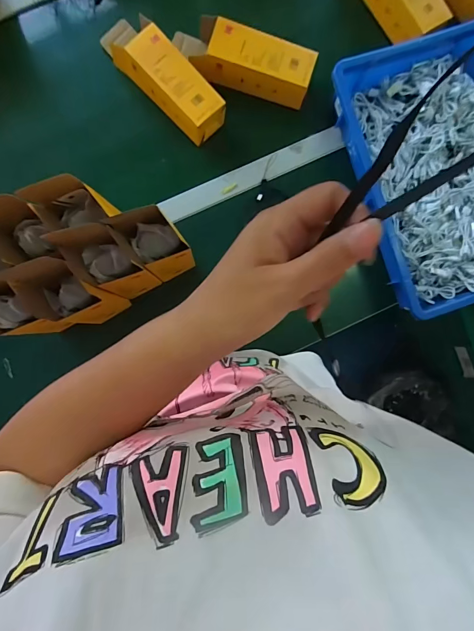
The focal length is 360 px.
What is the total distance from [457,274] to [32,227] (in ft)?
2.113

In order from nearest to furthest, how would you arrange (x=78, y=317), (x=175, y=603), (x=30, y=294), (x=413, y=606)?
(x=413, y=606) < (x=175, y=603) < (x=30, y=294) < (x=78, y=317)

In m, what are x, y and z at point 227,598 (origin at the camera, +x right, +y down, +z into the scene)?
(-0.004, 0.136, 0.171)

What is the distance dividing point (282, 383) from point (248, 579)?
16.3 cm

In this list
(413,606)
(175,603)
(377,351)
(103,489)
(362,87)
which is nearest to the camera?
(413,606)

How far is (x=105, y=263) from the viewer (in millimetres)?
455

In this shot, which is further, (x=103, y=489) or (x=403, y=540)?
(x=103, y=489)

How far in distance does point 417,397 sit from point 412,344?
194mm

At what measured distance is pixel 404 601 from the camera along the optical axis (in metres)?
0.152

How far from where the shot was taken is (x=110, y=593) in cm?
16.7

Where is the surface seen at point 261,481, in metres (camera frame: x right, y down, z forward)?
(0.014, 0.090, 0.194)

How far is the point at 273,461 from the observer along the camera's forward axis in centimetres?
20.0

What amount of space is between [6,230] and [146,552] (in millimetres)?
454

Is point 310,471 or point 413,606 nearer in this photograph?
point 413,606

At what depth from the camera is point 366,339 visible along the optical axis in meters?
1.204

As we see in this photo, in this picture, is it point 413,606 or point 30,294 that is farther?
point 30,294

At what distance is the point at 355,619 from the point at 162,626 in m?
0.087

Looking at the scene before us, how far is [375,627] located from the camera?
150 millimetres

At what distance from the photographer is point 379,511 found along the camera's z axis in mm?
180

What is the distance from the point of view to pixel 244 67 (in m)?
0.592

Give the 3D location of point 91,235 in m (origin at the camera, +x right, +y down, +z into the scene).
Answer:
(-0.167, -0.092, 0.413)

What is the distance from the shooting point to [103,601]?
0.165 meters

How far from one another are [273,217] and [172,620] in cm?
20.8
